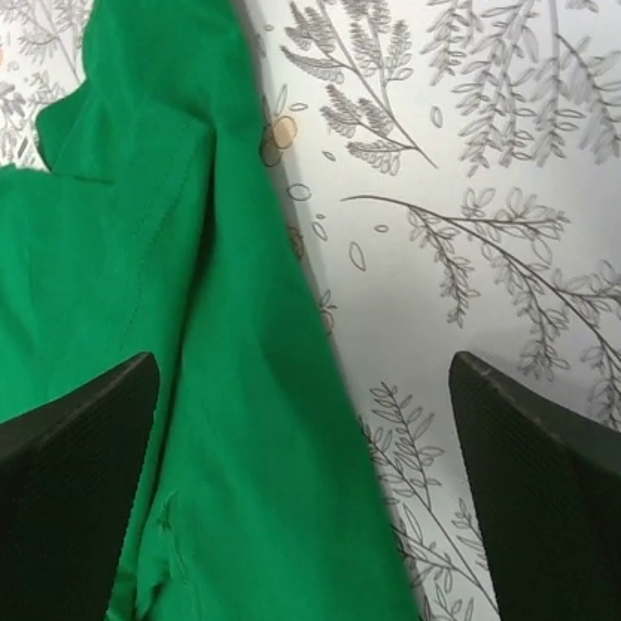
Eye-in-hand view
<question>Is the green cloth at <148, 244> sitting left or right of the fingertips?
a. left
b. right</question>
<answer>a</answer>
<question>Give the along-axis distance from the fingertip plane to the green cloth at <148, 244>.
a. 4 centimeters
b. 8 centimeters
c. 6 centimeters</question>
<answer>c</answer>
